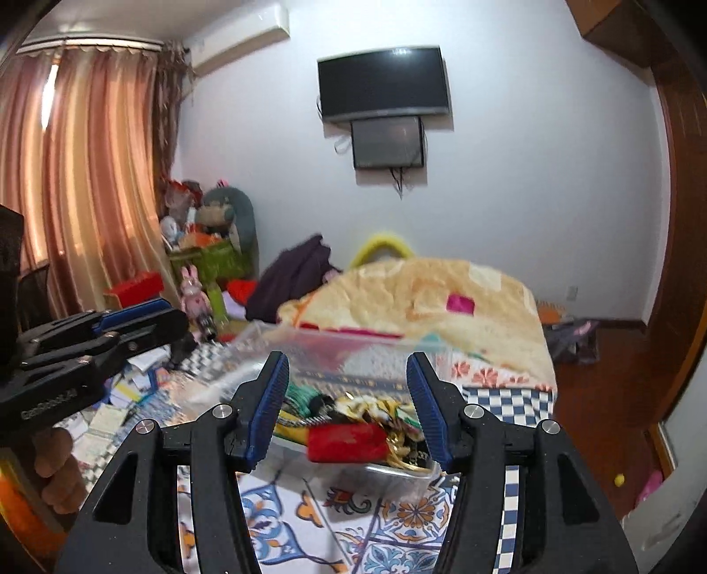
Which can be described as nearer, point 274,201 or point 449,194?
point 449,194

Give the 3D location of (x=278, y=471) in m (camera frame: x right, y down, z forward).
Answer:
(-0.069, 0.183, 0.231)

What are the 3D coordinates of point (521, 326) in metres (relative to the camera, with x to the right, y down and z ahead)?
(0.486, 0.094, 0.642)

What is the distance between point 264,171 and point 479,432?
75.18 inches

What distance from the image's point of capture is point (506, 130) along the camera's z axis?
112.3 cm

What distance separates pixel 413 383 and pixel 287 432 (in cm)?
15.1

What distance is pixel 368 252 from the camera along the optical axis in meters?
1.66

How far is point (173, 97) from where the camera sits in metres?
1.45

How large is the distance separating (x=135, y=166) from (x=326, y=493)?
83.04 inches

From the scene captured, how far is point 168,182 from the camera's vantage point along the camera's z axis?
167.8 cm

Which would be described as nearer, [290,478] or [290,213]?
[290,478]

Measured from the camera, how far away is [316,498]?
0.20 metres

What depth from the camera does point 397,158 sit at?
1.33 m

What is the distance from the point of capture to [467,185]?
133.5cm

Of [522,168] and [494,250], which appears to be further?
[494,250]

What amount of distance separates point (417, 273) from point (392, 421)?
68.7cm

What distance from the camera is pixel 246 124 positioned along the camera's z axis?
1552mm

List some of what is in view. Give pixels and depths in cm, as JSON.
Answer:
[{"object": "red roll", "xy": [347, 442], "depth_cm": 17.2}, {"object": "bin", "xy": [398, 479], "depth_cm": 16.0}]
